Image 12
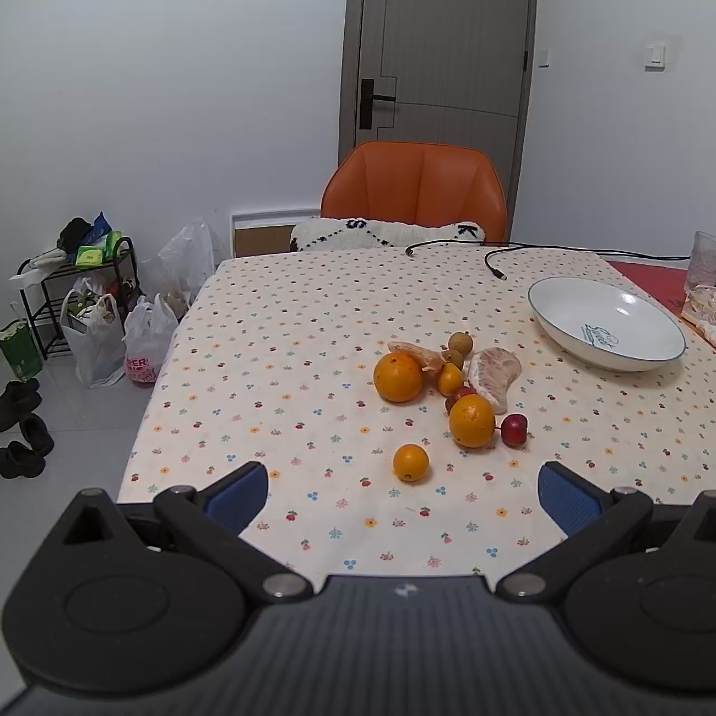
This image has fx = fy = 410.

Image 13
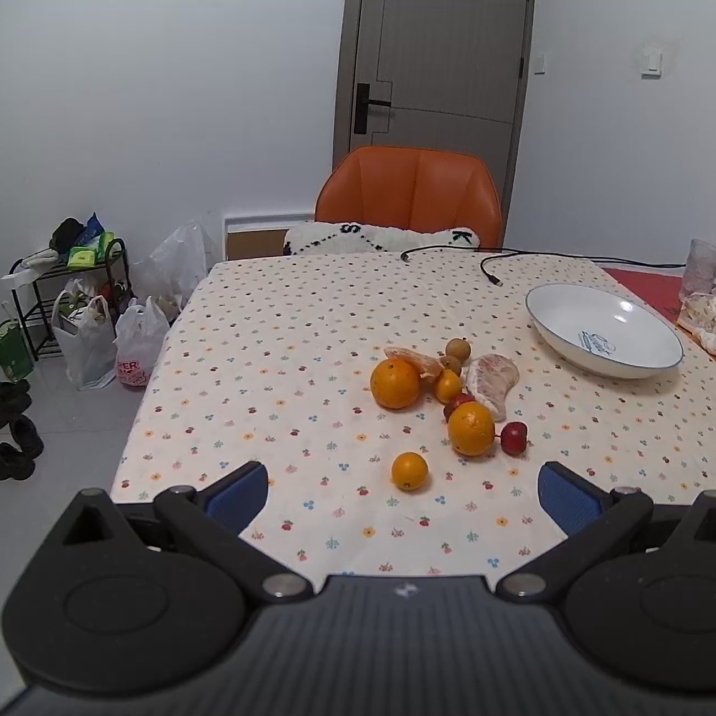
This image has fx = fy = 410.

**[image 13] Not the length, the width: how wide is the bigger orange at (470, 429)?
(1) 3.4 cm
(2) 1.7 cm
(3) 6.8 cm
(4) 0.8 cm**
1

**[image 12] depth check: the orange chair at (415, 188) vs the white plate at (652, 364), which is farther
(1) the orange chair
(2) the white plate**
1

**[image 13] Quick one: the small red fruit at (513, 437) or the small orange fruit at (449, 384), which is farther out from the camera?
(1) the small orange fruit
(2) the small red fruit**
1

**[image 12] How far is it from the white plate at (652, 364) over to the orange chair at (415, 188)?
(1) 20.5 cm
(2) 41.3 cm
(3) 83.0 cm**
3

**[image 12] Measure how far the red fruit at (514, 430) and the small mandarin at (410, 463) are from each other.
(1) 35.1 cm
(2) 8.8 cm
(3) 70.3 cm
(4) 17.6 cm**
2

